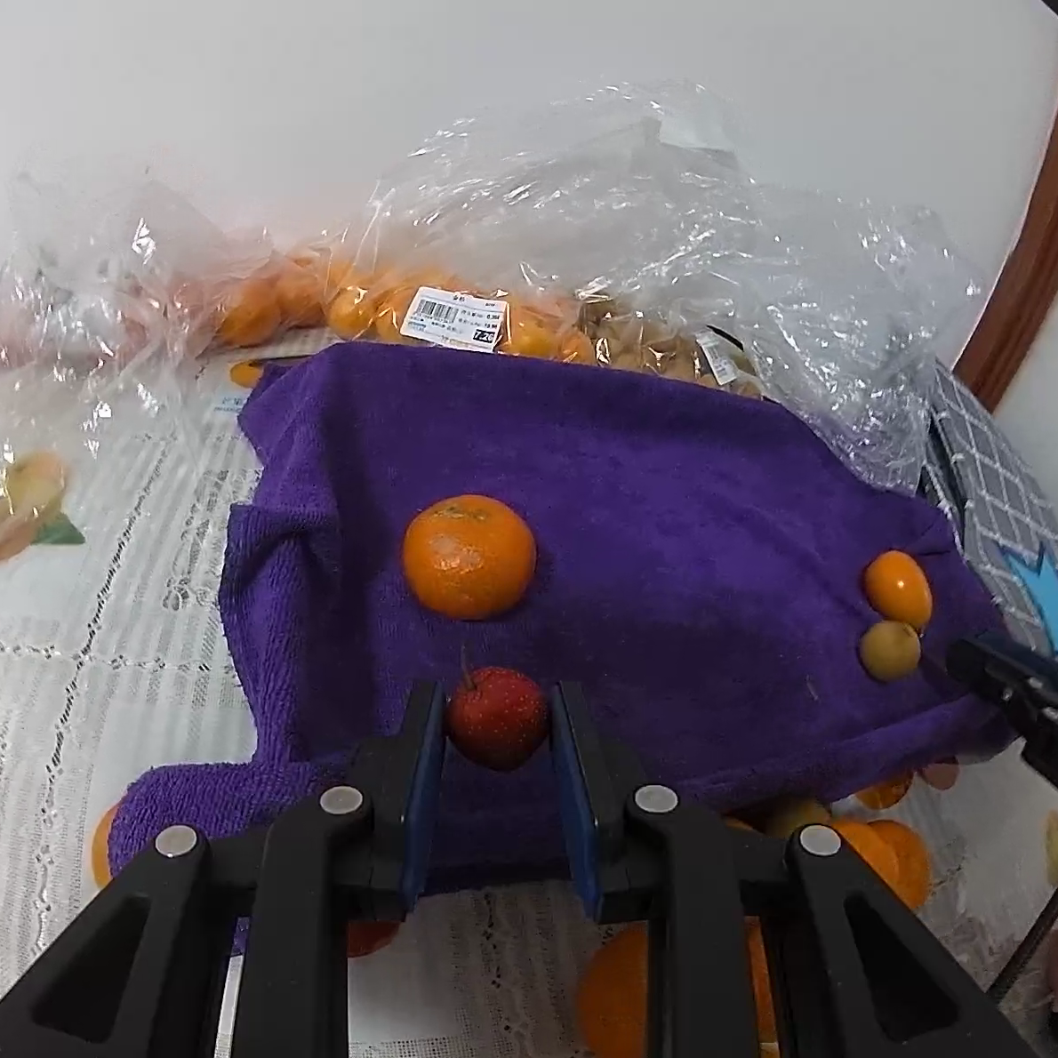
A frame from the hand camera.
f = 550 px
Suppose the image were accidentally flipped horizontally. Would the large orange mandarin at (467,552) then show up to the left or right of the small orange fruit at (896,588)? Format: JSON
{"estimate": "right"}
Suppose the camera faces due south. Is the small orange fruit at (896,588) on the west or east side of the large orange mandarin at (467,552)? Format: JSON
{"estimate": "west"}
To slide the purple cloth at (704,536) away from the centre of the photo, which side of it should you push on, left or right? Format: JSON
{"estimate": "left"}
